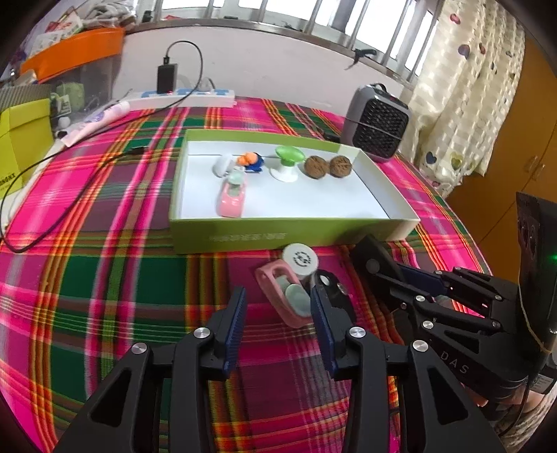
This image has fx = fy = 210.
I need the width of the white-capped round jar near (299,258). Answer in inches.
1.1 in
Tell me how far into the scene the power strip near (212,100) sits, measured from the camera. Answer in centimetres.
35.3 cm
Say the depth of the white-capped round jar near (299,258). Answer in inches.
5.9 in
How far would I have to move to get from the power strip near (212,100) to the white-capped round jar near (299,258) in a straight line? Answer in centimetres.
38.1 cm
